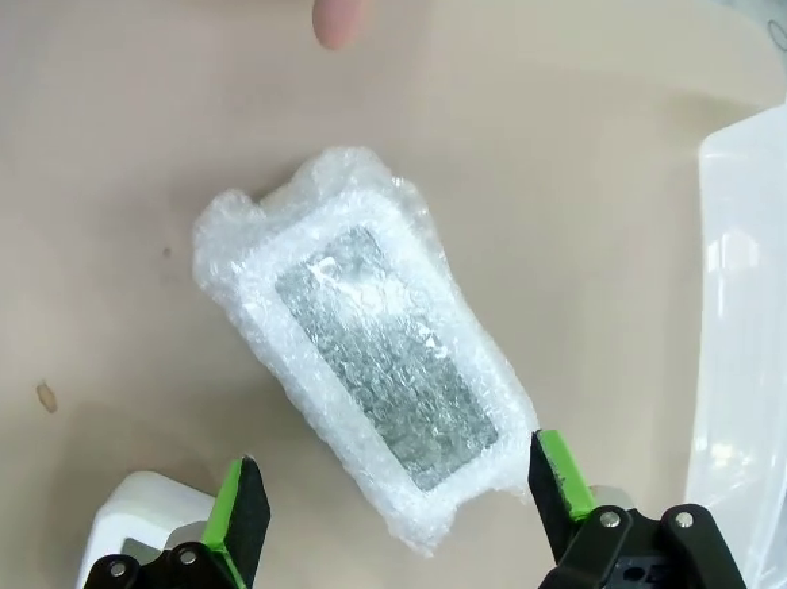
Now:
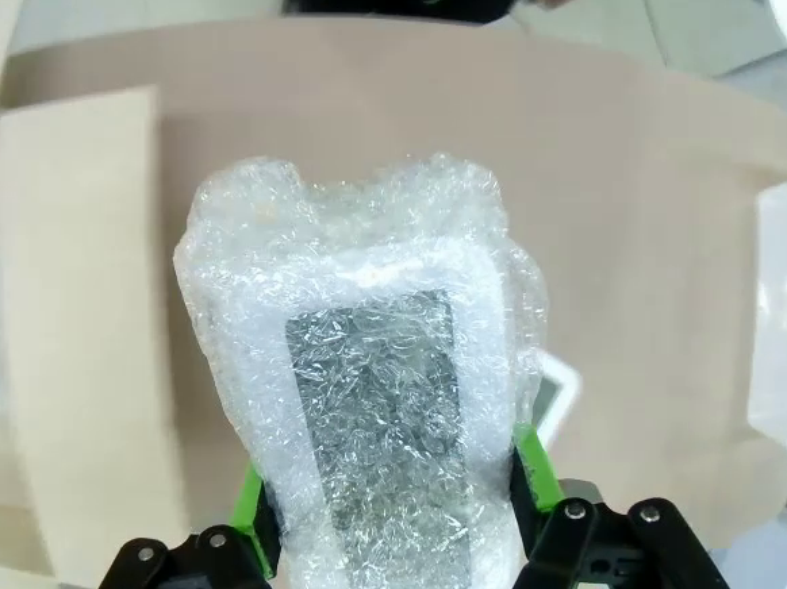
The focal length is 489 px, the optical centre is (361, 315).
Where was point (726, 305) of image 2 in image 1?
[637, 351]
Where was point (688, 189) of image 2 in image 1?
[540, 143]
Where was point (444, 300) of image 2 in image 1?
moved
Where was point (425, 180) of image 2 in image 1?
moved
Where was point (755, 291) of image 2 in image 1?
[695, 314]
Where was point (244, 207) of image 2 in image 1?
moved
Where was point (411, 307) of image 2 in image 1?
moved
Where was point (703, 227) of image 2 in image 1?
[579, 213]
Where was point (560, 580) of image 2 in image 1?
on the gripper
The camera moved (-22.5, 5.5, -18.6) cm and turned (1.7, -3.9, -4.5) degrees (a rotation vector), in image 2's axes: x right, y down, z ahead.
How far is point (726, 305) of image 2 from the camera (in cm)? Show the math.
Match in image 1: (637, 351)
Lens distortion: too large to triangulate
Depth ≈ 44.2 cm
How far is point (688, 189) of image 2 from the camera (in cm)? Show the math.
Match in image 1: (540, 143)
Lens distortion: too large to triangulate
Depth ≈ 42.2 cm
